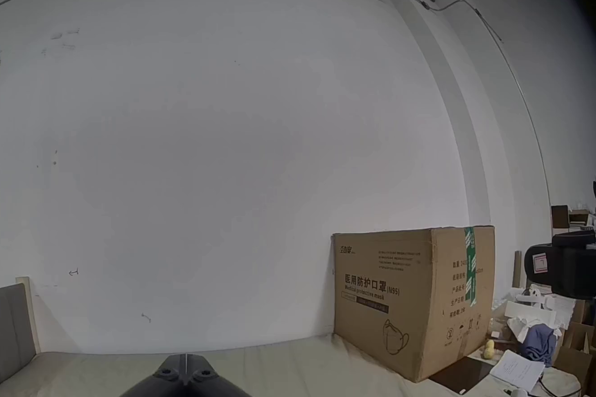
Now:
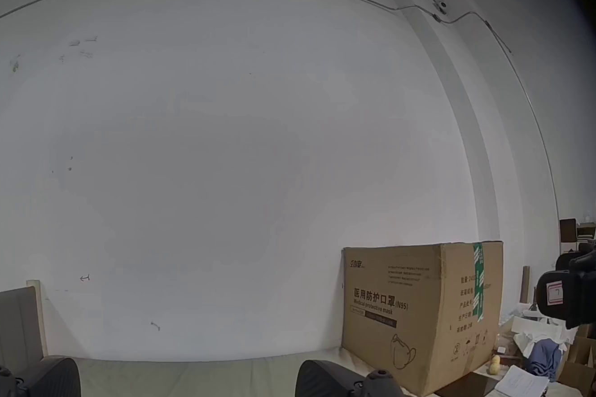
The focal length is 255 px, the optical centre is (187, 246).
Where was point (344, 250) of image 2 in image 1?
[334, 236]
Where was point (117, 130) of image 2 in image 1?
[101, 122]
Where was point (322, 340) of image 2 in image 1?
[314, 326]
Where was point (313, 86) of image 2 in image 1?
[299, 72]
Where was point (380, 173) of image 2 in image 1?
[368, 159]
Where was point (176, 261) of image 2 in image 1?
[164, 252]
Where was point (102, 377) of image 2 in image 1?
[95, 372]
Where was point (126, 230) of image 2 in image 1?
[113, 222]
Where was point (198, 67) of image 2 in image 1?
[182, 56]
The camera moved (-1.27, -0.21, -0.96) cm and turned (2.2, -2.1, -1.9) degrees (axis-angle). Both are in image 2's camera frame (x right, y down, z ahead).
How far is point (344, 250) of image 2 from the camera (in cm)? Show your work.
Match in image 1: (334, 236)
Lens distortion: too large to triangulate
Estimated depth ≈ 112.1 cm
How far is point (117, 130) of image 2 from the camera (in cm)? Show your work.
Match in image 1: (101, 122)
Lens distortion: too large to triangulate
Estimated depth ≈ 117.9 cm
